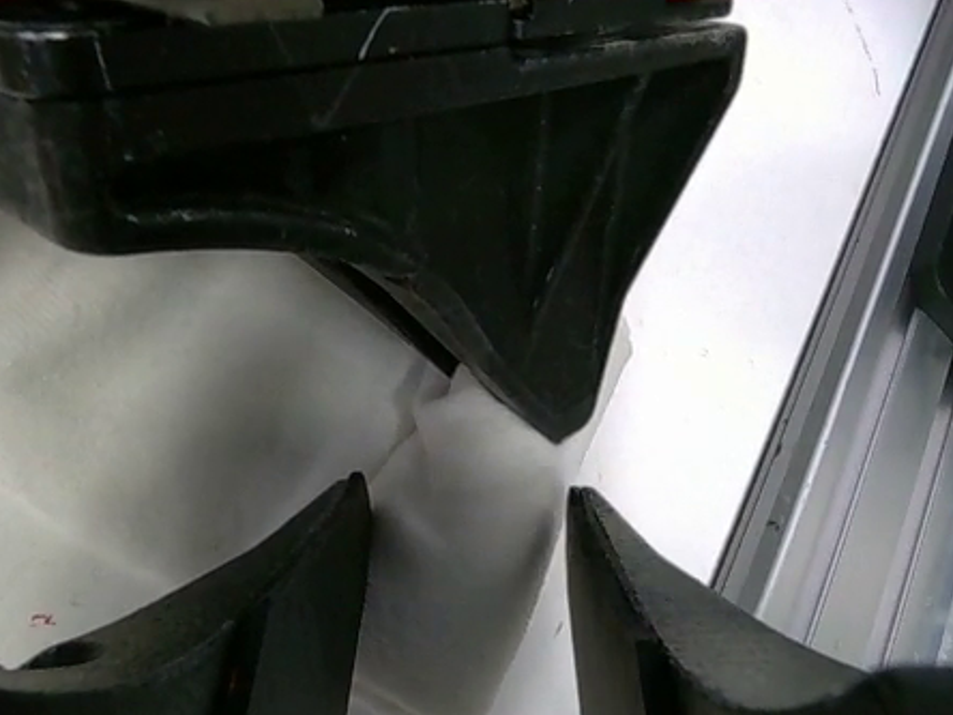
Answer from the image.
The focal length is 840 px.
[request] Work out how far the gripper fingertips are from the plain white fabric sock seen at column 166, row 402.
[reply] Estimated at 5.9 cm.
